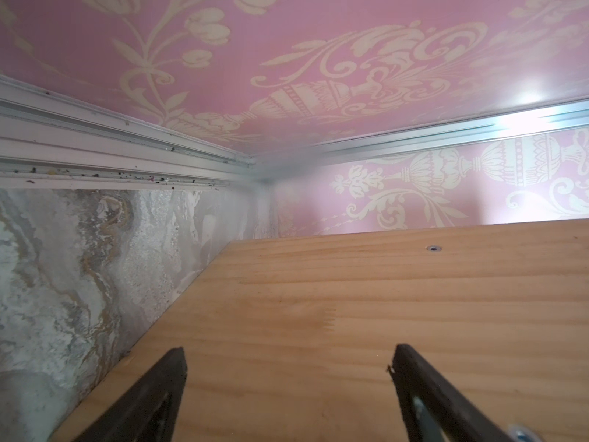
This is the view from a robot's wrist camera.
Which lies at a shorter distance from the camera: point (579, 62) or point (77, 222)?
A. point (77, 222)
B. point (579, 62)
A
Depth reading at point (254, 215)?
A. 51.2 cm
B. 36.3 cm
B
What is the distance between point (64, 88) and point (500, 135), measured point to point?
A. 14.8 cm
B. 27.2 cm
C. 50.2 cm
C
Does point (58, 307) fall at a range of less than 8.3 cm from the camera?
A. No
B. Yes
A
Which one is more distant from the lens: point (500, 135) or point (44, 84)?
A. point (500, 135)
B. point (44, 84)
A
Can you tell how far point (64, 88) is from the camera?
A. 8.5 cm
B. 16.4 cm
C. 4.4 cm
B
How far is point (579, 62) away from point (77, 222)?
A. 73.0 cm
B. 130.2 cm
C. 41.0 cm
C
